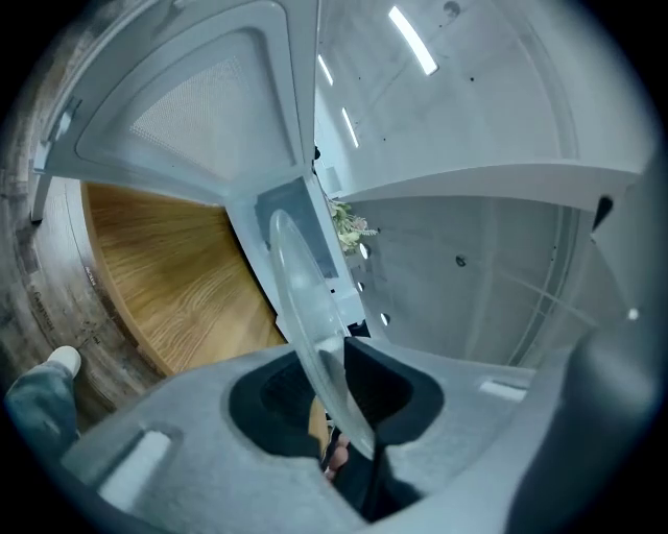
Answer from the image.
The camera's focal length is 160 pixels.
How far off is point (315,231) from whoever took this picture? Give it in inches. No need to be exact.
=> Approximately 17 inches.
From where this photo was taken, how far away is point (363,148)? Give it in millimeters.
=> Somewhere near 3722 millimeters.
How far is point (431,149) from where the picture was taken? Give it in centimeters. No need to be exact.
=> It's about 214 centimeters away.
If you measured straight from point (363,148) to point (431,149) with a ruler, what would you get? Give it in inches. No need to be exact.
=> Close to 85 inches.
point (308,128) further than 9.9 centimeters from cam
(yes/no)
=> yes
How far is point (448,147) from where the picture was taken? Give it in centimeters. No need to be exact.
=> 184 centimeters.
